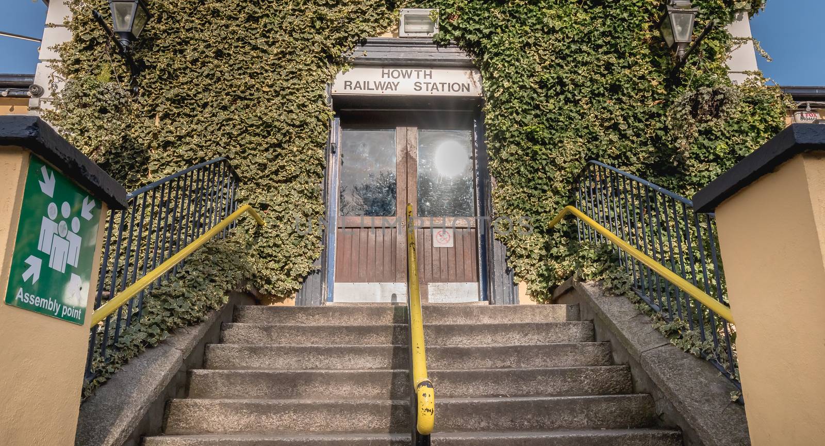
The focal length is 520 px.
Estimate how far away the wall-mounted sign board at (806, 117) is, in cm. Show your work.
Edge pixels: (792, 117), (820, 117)
Real span ~ 35.2 cm
Apparent span = 820 - 792 = 28 px
Distance = focal length * real span / apparent span = 520 * 35.2 / 28 = 653.7 cm
